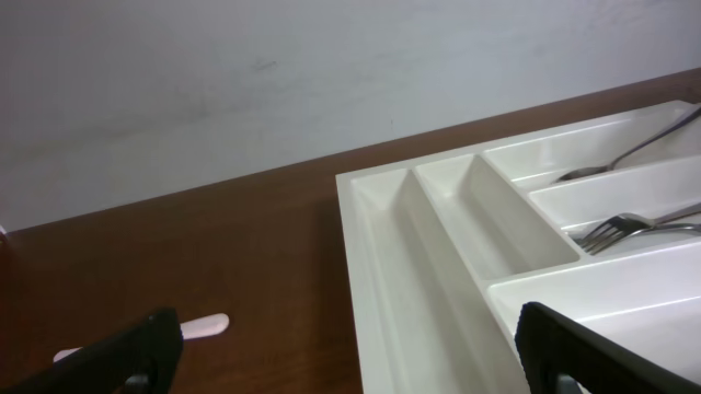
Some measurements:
Find the depth of the spot at (x=105, y=71). [millimetres] Roughly is fine.
529 millimeters
Find the depth of the spot at (x=415, y=361). [millimetres] Roughly is fine.
264 millimeters
Find the depth of the spot at (x=149, y=275). [millimetres] Roughly is fine.
425 millimeters
Find the depth of the spot at (x=226, y=94). [millimetres] Roughly is fine.
565 millimeters
Find the depth of the spot at (x=377, y=199). [millimetres] Roughly is fine.
438 millimeters
